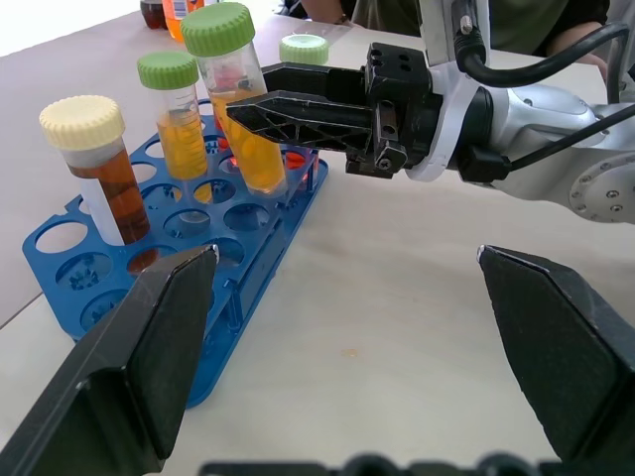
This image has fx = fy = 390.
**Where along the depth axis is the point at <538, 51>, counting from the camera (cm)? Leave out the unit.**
82.7

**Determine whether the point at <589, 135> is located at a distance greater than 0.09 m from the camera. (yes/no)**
yes

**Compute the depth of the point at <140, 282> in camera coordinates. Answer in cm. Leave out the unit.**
7.4

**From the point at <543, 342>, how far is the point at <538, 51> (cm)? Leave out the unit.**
96.6

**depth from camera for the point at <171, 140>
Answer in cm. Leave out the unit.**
25.9

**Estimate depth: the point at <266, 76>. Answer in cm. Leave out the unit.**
23.4

